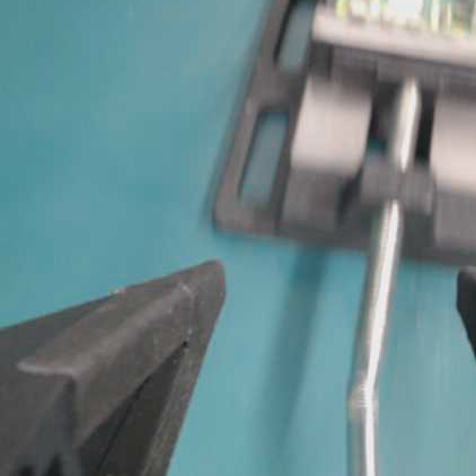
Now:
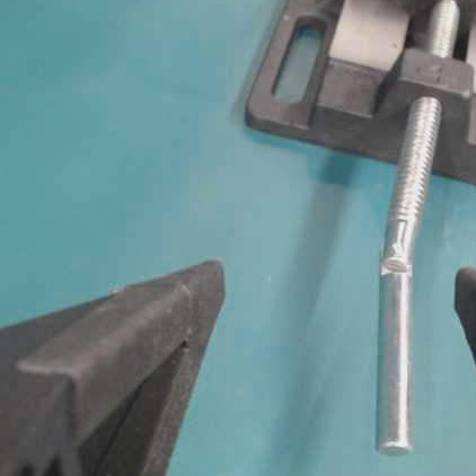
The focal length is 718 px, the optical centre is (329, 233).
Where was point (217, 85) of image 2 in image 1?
[185, 189]
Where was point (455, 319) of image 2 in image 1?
[431, 422]
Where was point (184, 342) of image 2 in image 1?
on the gripper
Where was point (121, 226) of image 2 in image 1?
hidden
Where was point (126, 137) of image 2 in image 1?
[100, 258]
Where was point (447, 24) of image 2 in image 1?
[407, 114]
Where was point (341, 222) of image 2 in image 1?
[315, 328]
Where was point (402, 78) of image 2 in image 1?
[363, 191]
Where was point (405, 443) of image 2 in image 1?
out of view
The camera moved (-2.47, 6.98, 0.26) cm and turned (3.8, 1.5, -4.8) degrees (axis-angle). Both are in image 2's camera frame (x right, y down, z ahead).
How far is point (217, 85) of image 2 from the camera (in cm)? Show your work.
Match in image 1: (185, 189)
Lens distortion: small
Without the rotation = (185, 189) rotated by (-3.8, -1.5, 4.8) degrees = (168, 224)
Disparity in y = 224 - 85 = 139 px
Pixels from centre = 224 - 233 = -9 px
Depth = (focal length * move down - pixels from centre * move ahead) / disparity = (718 * 6.98 - (-9) * 0.26) / 139 = (5011.64 - (-2.34)) / 139 = 5013.98 / 139 = 36.1 cm
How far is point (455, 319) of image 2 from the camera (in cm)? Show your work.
Match in image 1: (431, 422)
Lens distortion: small
Without the rotation = (431, 422) rotated by (-3.8, -1.5, 4.8) degrees = (395, 480)
Disparity in y = 480 - 319 = 161 px
Pixels from centre = 480 - 233 = 247 px
Depth = (focal length * move down - pixels from centre * move ahead) / disparity = (718 * 6.98 - 247 * 0.26) / 161 = (5011.64 - 64.22) / 161 = 4947.42 / 161 = 30.7 cm
